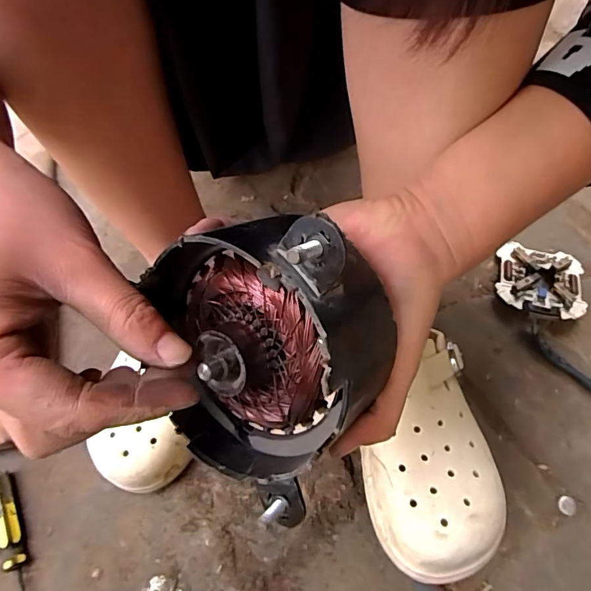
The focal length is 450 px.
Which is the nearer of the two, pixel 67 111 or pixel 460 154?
pixel 460 154

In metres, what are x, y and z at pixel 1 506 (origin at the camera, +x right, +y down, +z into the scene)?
(-0.256, 0.182, 0.422)

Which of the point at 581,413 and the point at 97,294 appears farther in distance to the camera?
the point at 581,413

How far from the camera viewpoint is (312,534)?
0.410m

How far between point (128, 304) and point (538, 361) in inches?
16.22

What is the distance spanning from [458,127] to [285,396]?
165 millimetres

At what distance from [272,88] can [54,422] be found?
223 millimetres

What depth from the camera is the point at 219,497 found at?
428mm

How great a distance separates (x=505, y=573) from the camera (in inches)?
15.26

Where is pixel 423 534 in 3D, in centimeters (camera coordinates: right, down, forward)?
(8.8, 16.2, 31.5)

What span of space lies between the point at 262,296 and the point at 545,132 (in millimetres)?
161

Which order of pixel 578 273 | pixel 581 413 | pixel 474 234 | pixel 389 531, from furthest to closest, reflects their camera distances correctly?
pixel 578 273, pixel 581 413, pixel 389 531, pixel 474 234

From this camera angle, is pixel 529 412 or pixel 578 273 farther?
pixel 578 273

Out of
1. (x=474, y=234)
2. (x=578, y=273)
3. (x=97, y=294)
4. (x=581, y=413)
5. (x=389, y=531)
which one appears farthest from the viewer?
(x=578, y=273)

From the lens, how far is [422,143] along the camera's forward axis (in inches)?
9.66

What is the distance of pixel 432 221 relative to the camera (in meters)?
0.225

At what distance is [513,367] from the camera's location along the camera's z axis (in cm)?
45.0

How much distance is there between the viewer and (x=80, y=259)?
0.589ft

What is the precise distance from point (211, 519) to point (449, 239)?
340mm

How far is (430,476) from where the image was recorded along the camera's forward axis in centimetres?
33.5

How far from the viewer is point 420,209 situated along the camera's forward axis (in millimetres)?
229

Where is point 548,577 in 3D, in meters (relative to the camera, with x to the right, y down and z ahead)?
(0.213, 0.234, 0.383)

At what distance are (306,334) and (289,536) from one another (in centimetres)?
30.0
